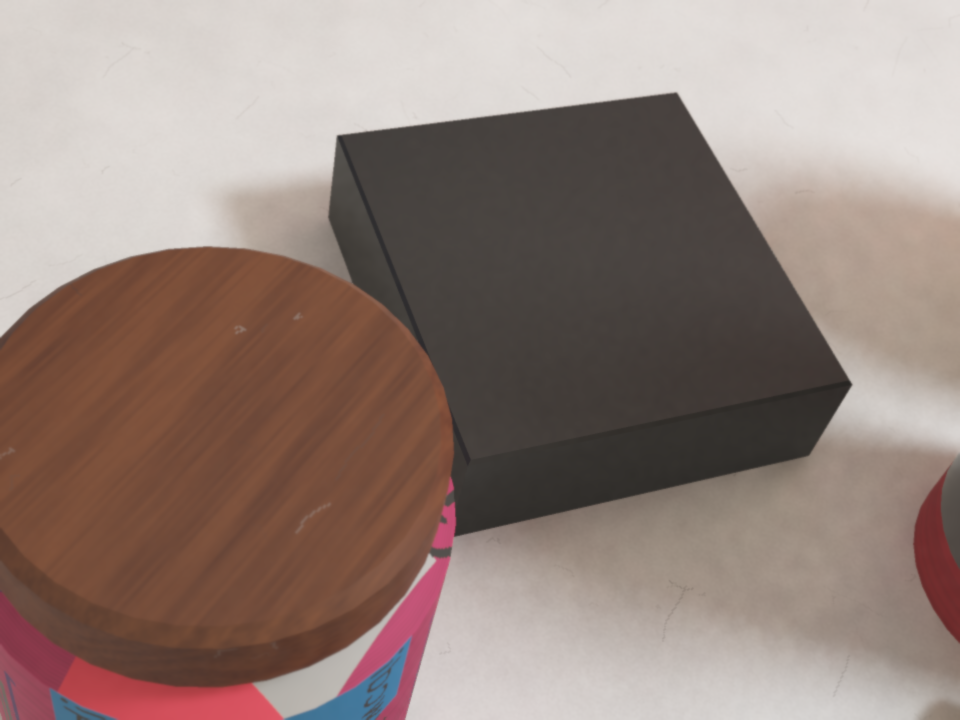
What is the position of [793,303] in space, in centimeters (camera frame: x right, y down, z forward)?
(6.9, -1.2, 30.8)

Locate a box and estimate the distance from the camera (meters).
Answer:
(584, 303), 0.298 meters

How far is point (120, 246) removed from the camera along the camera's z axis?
1.068 ft

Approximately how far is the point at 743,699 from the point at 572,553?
1.78 inches

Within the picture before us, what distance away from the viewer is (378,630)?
189 millimetres

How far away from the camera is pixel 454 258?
0.300 meters

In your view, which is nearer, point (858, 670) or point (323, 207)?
point (858, 670)

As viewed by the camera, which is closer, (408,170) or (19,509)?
(19,509)

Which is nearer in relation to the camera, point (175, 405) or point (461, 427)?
point (175, 405)

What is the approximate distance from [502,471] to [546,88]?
14.5cm

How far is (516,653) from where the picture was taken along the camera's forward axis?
0.278m

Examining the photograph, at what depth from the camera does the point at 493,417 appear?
0.906 ft

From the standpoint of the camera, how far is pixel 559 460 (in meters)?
0.280

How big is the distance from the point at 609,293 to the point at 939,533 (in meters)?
0.086

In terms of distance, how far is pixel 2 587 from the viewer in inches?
7.02

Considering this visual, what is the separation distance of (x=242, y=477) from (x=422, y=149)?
6.02 inches

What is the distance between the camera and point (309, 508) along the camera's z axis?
18.0 centimetres

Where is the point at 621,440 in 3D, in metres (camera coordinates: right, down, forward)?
(0.028, 0.016, 0.282)
